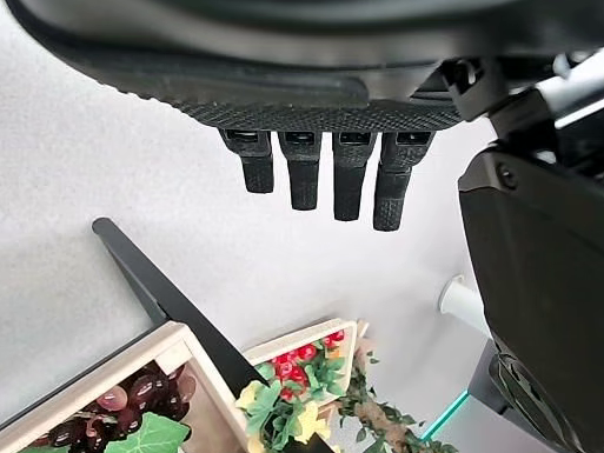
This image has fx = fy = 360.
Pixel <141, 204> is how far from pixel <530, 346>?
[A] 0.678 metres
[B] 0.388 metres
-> A
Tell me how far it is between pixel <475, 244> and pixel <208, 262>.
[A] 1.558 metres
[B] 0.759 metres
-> B
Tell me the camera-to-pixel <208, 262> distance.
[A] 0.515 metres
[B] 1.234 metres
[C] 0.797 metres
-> C
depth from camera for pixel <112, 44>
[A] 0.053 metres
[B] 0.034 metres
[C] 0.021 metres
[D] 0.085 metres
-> A
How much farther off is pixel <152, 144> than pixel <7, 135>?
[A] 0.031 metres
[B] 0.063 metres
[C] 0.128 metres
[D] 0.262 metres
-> C
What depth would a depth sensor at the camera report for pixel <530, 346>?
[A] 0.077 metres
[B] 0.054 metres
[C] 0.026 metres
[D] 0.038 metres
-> A
